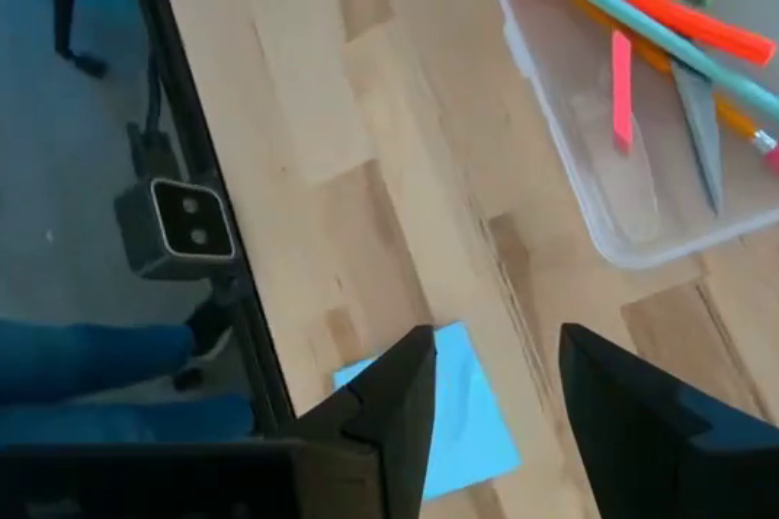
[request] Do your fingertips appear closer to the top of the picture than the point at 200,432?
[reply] Yes
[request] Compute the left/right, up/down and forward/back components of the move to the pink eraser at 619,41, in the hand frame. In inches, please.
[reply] Right by 2.7in, then up by 3.0in, then forward by 6.0in
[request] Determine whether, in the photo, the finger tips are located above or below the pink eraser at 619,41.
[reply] Below
